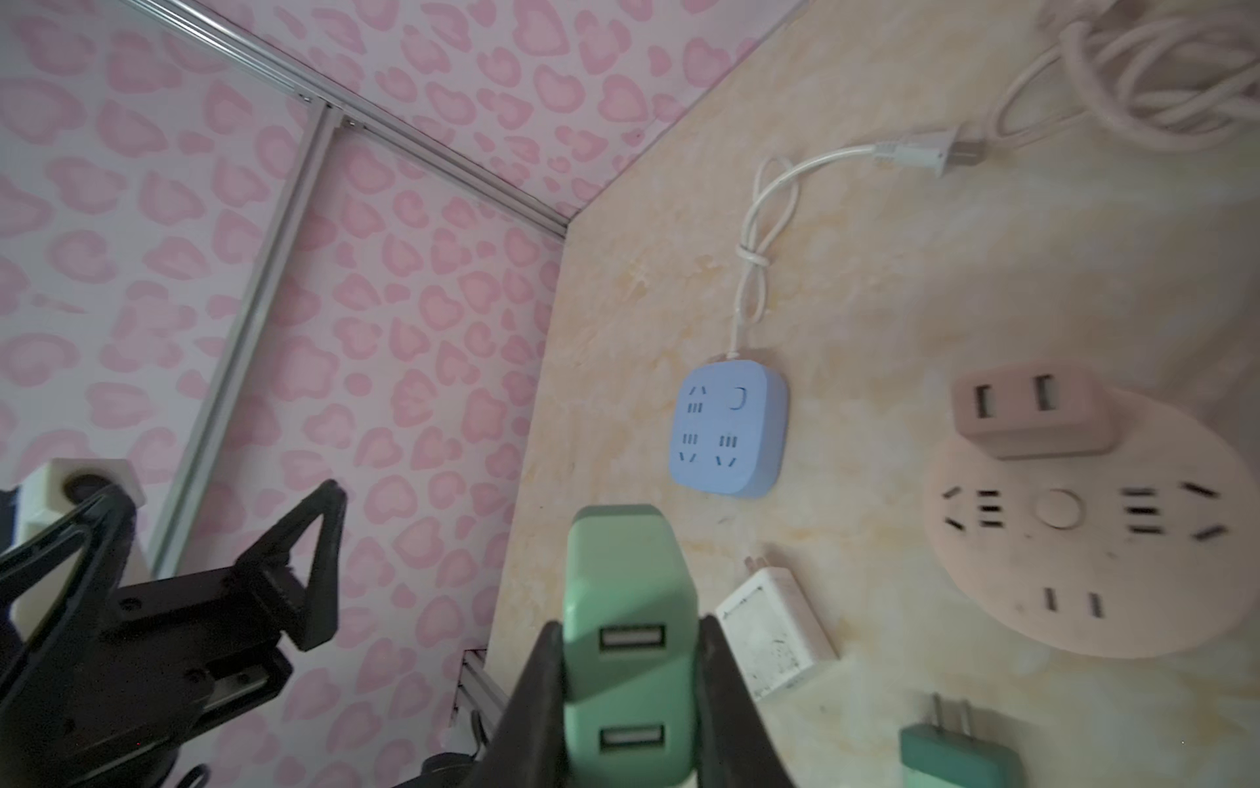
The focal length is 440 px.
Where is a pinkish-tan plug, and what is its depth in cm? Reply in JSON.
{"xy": [1028, 415], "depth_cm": 16.2}
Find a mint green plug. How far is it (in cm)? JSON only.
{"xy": [628, 580], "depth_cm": 8.0}
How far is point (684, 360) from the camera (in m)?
0.45
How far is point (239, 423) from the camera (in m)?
0.59
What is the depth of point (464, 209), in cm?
78.7
